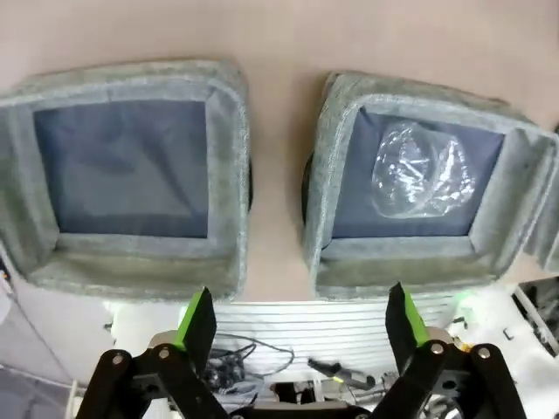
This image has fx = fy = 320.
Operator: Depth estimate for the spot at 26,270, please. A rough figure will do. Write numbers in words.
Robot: Two hundred ninety-two millimetres
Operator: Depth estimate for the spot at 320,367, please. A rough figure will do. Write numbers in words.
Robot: Seven hundred eighty-two millimetres
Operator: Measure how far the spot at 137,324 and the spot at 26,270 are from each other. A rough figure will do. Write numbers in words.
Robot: Two hundred seventy millimetres
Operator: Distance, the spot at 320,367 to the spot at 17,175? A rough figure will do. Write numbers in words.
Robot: Seven hundred ninety-nine millimetres
